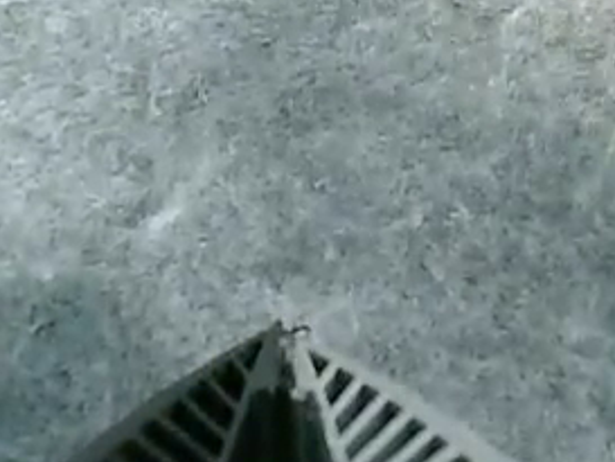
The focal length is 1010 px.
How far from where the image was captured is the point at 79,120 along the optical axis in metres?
0.168

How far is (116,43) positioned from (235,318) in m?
0.052

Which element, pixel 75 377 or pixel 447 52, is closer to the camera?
pixel 75 377

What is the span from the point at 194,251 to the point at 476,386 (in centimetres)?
5.0

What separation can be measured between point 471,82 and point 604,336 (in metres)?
0.050

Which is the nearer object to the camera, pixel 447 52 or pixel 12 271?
pixel 12 271

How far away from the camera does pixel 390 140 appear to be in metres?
0.173

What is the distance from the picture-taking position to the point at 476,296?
0.544 ft

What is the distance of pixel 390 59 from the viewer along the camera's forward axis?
0.584 feet

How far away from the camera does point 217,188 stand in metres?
0.167

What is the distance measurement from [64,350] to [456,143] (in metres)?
0.073

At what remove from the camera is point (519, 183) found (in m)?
0.173

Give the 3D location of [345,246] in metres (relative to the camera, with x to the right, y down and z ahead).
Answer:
(0.006, 0.003, 0.166)

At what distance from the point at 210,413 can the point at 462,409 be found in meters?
0.055

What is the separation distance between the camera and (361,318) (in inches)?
6.39

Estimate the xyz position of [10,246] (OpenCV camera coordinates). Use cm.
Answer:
(-4.6, 0.2, 16.0)

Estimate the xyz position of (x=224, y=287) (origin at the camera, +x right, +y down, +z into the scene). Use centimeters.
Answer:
(-1.3, 0.9, 16.2)

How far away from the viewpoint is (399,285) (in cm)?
16.5

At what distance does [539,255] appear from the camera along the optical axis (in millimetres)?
169
